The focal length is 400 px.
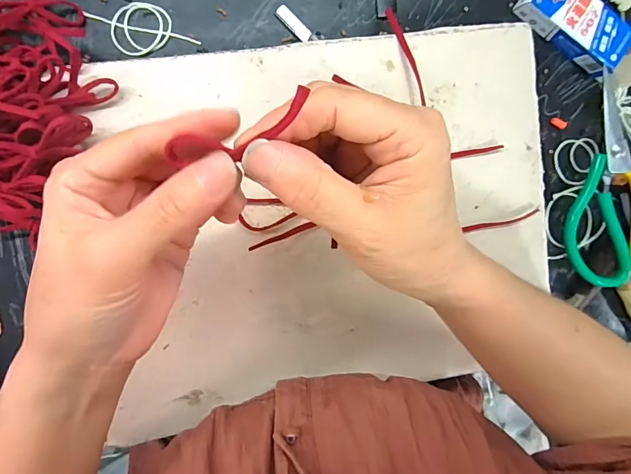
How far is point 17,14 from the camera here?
0.859 feet

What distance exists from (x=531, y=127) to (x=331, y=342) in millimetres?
255

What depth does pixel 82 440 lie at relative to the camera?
7.80 inches

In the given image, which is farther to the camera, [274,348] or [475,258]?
[274,348]

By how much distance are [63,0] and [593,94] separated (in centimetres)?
46.7

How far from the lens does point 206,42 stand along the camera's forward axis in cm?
31.2

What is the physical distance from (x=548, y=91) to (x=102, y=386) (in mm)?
425

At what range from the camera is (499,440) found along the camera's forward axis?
276 millimetres

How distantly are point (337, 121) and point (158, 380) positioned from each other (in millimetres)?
272

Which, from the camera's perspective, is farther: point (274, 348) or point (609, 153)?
point (609, 153)

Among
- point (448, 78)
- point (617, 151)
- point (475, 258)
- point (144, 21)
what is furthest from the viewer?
point (617, 151)

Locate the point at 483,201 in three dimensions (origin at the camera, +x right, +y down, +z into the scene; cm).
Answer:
(14.4, -3.2, 35.8)

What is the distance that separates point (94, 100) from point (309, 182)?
0.714 ft

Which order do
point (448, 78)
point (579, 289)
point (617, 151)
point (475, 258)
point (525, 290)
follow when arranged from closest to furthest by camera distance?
1. point (475, 258)
2. point (525, 290)
3. point (448, 78)
4. point (617, 151)
5. point (579, 289)

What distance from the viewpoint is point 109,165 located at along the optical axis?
0.155 m

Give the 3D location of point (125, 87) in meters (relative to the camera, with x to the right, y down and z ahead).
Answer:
(-0.141, -0.111, 0.282)

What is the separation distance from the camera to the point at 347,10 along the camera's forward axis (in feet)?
1.097

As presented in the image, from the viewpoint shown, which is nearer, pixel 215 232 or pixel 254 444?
pixel 254 444

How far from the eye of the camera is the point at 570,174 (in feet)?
1.315

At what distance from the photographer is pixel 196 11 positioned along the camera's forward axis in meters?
0.309

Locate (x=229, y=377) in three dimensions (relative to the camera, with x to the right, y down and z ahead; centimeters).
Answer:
(-7.2, 11.5, 33.8)

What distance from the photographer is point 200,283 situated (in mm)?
318

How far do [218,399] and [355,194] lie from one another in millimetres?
255
